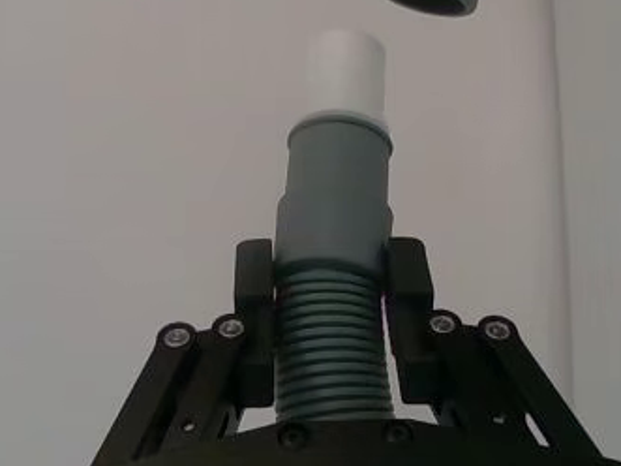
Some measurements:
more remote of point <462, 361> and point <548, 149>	Point <548, 149>.
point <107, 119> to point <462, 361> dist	35.8 cm.
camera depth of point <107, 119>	44.9 cm.
